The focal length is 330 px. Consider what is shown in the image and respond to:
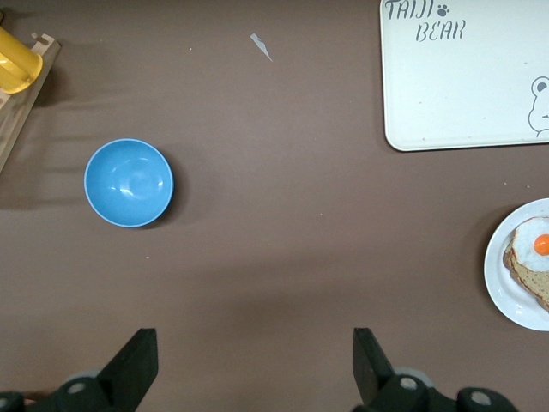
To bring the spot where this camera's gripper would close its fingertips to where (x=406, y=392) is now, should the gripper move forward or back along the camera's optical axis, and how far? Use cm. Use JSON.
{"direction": "back", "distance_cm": 6.5}

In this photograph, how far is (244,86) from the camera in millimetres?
546

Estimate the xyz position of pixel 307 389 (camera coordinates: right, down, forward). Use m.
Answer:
(0.053, 0.314, 0.578)

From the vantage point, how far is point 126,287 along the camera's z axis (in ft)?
1.85

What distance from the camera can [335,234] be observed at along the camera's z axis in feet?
1.84

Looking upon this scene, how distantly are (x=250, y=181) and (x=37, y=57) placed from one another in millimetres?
366

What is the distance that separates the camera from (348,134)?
0.55 m

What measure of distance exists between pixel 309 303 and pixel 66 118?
510 mm

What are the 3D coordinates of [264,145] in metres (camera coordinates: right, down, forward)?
(-0.021, -0.107, 0.552)

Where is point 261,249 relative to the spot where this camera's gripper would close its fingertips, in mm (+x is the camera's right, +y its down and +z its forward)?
(-17, 4, 398)

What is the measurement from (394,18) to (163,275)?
22.63 inches

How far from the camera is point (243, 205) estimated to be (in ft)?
1.83

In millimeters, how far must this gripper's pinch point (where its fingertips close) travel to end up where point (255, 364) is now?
460

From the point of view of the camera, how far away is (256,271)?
56.5 cm

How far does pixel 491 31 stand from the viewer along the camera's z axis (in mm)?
544

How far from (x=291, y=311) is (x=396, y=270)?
193mm

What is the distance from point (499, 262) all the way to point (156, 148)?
604 mm

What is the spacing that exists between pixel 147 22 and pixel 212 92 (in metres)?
0.15

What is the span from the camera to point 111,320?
568 mm

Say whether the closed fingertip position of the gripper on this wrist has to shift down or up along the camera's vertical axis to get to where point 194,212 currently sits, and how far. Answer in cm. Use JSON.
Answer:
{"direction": "up", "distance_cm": 5.8}

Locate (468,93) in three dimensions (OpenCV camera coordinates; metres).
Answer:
(0.319, -0.195, 0.549)

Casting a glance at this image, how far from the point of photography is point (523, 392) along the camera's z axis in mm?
582
